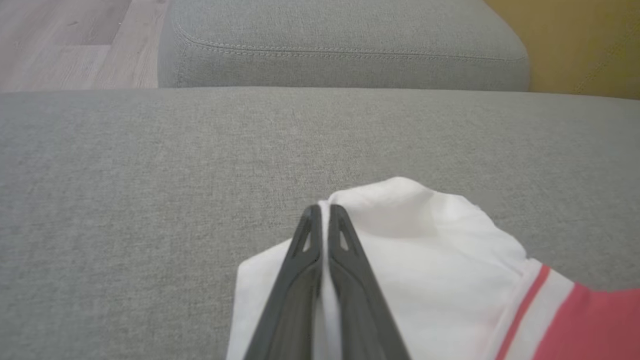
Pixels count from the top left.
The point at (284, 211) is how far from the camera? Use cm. 14.6
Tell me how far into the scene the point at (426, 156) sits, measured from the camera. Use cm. 18.6
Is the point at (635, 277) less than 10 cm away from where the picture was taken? No
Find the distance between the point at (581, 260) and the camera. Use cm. 14.5
